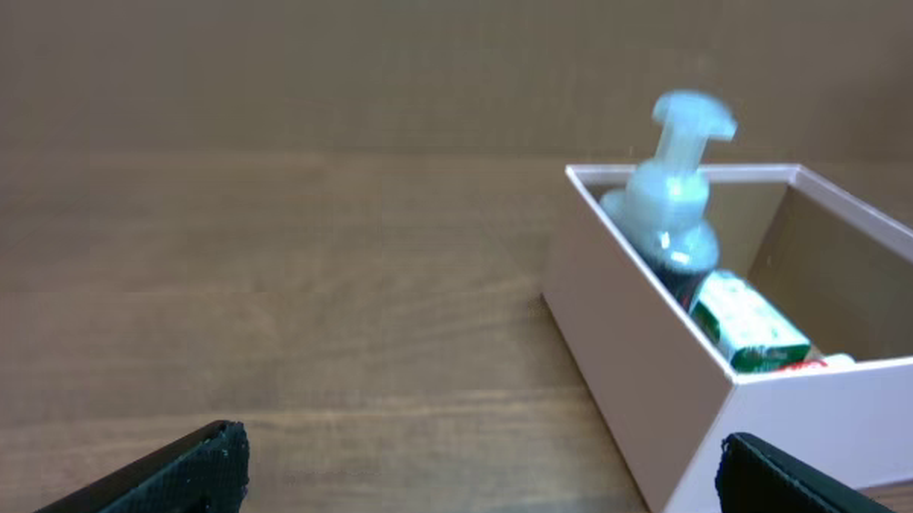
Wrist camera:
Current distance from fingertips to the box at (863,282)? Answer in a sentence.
Distance is 33.4cm.
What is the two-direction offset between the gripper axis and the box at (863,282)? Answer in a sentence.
Move 24.8cm to the right and 7.1cm down.
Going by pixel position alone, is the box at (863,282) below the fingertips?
No.
